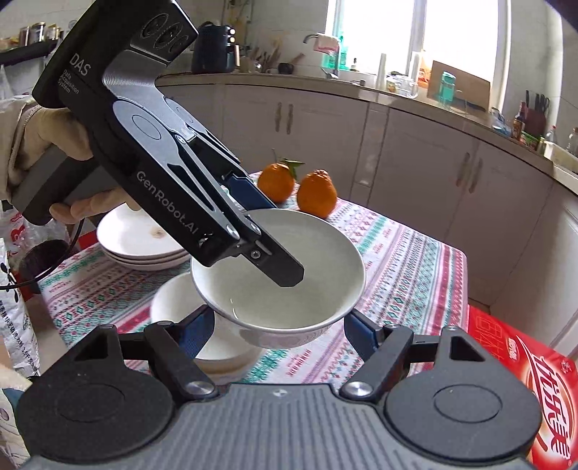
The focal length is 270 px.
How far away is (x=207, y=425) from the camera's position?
1.72 inches

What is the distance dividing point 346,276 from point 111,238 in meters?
0.36

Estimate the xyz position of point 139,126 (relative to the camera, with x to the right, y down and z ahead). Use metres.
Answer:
(-0.060, -0.052, 0.095)

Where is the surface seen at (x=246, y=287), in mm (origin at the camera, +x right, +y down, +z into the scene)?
(-22, 25, 169)

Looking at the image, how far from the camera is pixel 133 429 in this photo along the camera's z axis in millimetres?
39

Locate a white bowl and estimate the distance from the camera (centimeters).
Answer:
(322,271), 17.9 centimeters

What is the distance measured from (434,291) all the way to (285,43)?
1.70 metres

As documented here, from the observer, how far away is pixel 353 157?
1.08 metres

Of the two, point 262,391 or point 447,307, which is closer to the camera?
point 262,391

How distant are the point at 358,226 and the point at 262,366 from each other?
367mm

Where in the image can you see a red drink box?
(524, 376)

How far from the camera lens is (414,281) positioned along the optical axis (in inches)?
15.97

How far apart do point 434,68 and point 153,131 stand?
154.4 cm

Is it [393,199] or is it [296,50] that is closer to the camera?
[393,199]

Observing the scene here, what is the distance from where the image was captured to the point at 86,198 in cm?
13.9

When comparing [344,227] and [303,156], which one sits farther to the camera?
[303,156]

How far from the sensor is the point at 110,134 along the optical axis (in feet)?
0.28

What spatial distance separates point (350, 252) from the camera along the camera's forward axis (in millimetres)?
170

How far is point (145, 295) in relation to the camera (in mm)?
316
